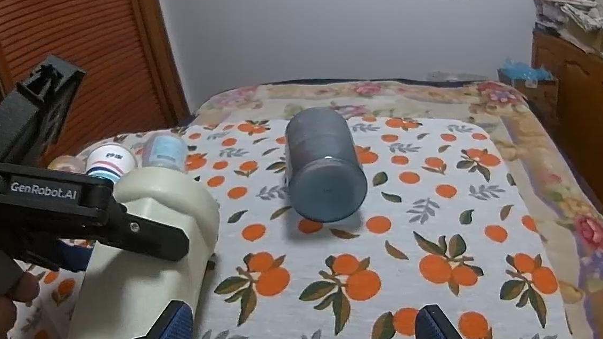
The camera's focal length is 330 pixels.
Prompt: Of the cream cup or the blue-grey tumbler, which one would someone be wrong to call the one on the left in this photo?
1: the cream cup 2: the blue-grey tumbler
Response: 2

Prompt: Suppose the cream cup gets nudged to the right in the picture; would it end up more centred?
1: no 2: yes
Response: 2

Prompt: Would the cream cup need a longer hook than the blue-grey tumbler to pull it in to the camera?
1: yes 2: no
Response: 2

Prompt: If rows were numbered upward starting from the bottom edge, which of the cream cup or the blue-grey tumbler would be in a higher-numbered row?
1: the cream cup 2: the blue-grey tumbler
Response: 2

Prompt: If the screen darkens row by row starting at the bottom, which of the blue-grey tumbler or the cream cup goes dark first?
1: the blue-grey tumbler 2: the cream cup
Response: 2

